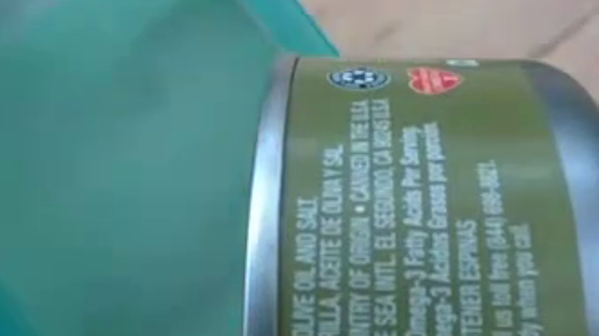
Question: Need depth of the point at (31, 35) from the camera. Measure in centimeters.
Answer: Somewhere near 30.6 centimeters.

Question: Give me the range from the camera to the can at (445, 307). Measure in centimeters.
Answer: 5.1 centimeters from the camera.

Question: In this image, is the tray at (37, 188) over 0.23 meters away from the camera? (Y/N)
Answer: Y.

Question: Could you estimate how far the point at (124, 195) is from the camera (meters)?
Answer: Depth: 0.284 meters.

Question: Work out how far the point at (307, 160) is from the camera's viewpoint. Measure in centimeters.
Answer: Looks like 6.1 centimeters.

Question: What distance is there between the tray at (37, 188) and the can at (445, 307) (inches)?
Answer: approx 10.8 inches

